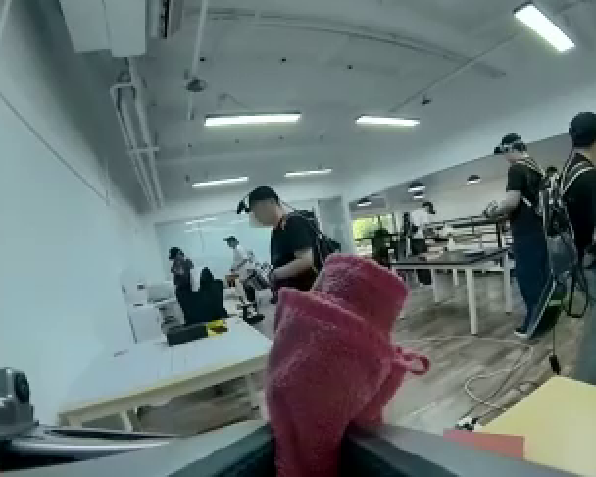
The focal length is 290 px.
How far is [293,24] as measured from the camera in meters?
2.55

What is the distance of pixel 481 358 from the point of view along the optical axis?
2.05 metres

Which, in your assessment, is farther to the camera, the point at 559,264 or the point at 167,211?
the point at 167,211

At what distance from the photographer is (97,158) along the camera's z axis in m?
2.83

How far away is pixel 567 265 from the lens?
3.878 ft

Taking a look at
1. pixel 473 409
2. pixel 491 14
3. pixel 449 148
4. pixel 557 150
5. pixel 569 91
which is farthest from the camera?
pixel 449 148

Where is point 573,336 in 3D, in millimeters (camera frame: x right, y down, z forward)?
(2368, 797, 1868)

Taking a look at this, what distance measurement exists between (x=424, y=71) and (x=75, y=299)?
16.583 ft

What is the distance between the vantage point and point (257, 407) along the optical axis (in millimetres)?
2105

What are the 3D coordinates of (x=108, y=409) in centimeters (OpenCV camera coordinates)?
(-78.1, 67.3, 97.9)

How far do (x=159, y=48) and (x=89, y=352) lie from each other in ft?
9.91

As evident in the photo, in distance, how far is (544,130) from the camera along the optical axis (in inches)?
135.19

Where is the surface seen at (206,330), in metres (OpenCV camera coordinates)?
(-0.576, 0.569, 1.761)

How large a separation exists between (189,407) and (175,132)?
442.2 cm

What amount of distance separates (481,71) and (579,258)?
3.97 m

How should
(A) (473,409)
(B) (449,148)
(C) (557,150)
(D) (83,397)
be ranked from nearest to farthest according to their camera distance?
1. (D) (83,397)
2. (A) (473,409)
3. (C) (557,150)
4. (B) (449,148)

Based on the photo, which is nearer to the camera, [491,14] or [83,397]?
[83,397]

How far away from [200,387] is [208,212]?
4705 millimetres

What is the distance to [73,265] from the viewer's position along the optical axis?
5.601 ft

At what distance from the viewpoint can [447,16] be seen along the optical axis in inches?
104.04

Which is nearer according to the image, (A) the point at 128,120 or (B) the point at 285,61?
(A) the point at 128,120

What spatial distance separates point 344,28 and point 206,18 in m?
1.36

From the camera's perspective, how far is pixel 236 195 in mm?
5699
